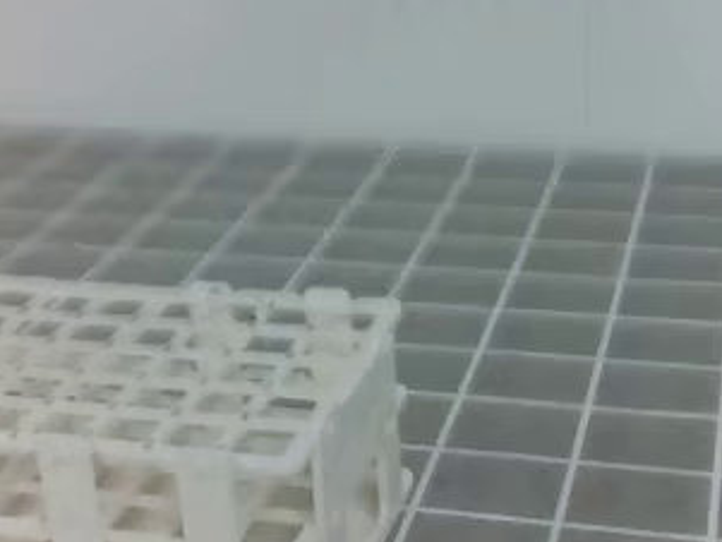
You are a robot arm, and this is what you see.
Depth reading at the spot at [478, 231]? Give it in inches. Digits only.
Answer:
27.7
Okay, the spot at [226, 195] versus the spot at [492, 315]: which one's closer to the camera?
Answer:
spot at [492, 315]
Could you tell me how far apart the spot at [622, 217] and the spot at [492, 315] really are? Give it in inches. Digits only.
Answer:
5.2
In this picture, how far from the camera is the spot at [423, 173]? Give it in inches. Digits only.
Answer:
30.7
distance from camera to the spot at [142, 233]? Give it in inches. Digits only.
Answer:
28.2
